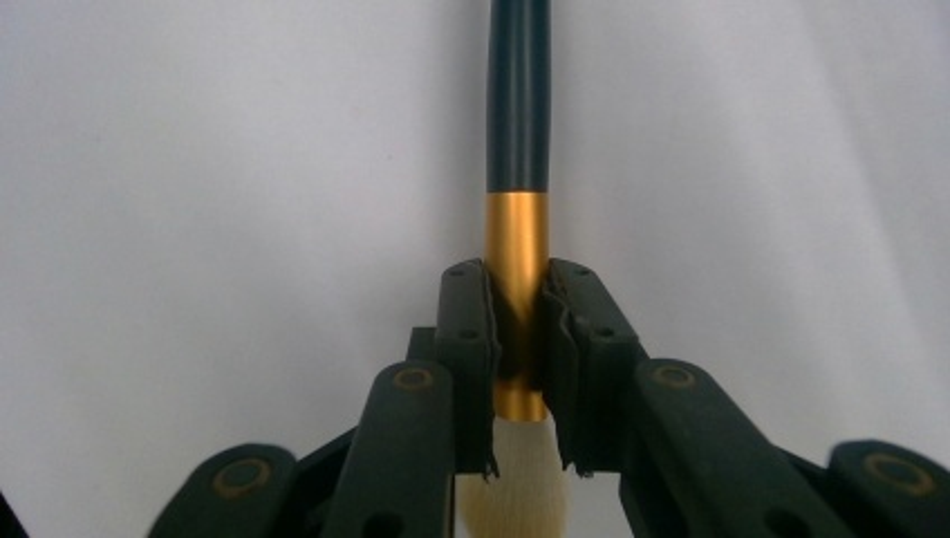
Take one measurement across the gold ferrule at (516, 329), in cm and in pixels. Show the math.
Real span ≈ 4.1 cm
Edges: (516, 193), (516, 420)
Span in pixels = 420 - 193 = 227 px
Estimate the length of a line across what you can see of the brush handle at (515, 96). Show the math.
Real span ≈ 1.1 cm
Edges: (489, 96), (550, 96)
Span in pixels = 550 - 489 = 61 px
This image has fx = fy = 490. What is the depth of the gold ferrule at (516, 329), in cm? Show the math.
Depth = focal length · real span / span in pixels = 490 · 4.1 / 227 = 8.9 cm
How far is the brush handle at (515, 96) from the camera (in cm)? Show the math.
Depth = focal length · real span / span in pixels = 490 · 1.1 / 61 = 8.8 cm
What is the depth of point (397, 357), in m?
0.12
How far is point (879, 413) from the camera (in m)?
0.14
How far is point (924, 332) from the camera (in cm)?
13.3
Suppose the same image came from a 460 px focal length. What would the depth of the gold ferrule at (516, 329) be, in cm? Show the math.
Depth = focal length · real span / span in pixels = 460 · 4.1 / 227 = 8.3 cm
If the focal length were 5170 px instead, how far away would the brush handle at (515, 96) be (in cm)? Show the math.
Depth = focal length · real span / span in pixels = 5170 · 1.1 / 61 = 93.2 cm
